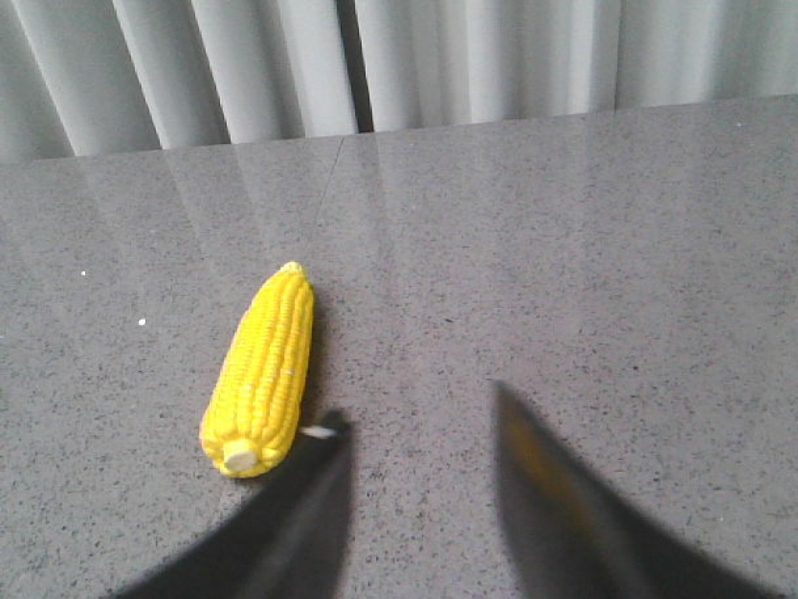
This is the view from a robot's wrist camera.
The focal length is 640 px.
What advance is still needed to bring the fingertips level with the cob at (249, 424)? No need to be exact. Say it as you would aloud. Nineteen centimetres.
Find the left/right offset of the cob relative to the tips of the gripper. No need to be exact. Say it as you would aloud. Left nine centimetres.
